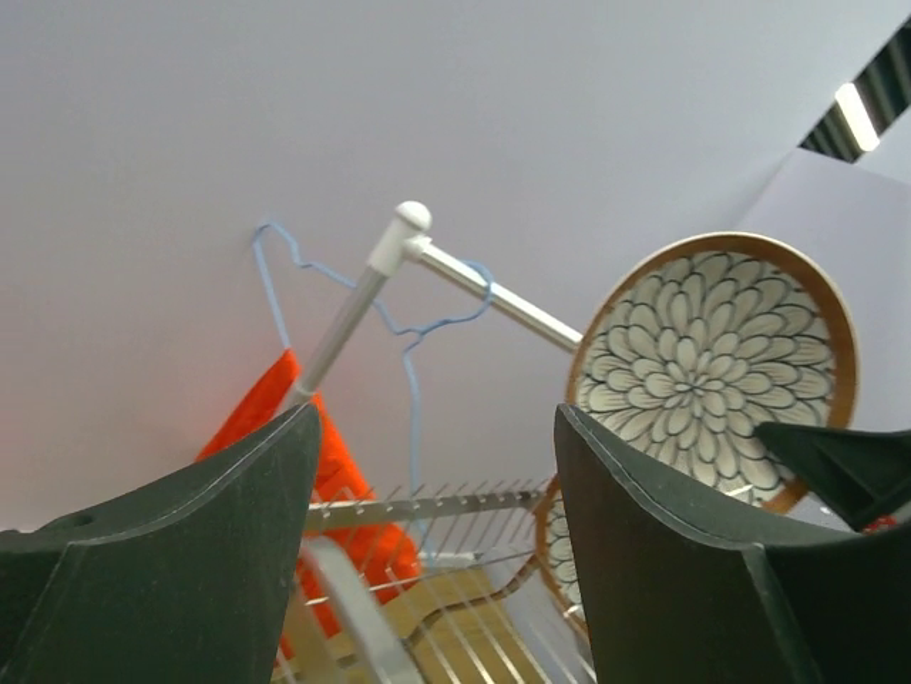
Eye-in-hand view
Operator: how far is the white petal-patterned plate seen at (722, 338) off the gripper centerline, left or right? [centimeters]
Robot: right: 18.7cm
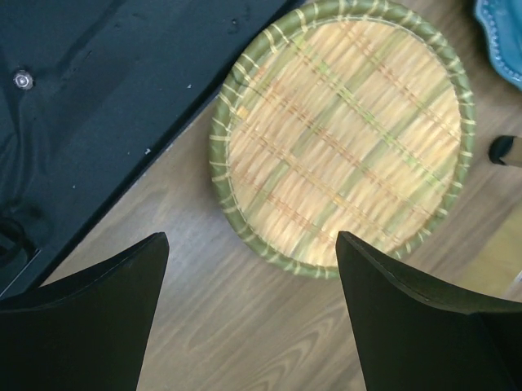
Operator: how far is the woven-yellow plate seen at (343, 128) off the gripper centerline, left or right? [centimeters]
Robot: right: 6.0cm
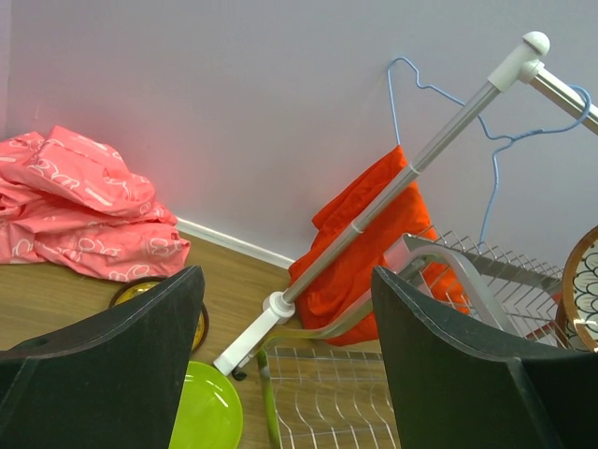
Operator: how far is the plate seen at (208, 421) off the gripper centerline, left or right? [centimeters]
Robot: left: 12.2cm
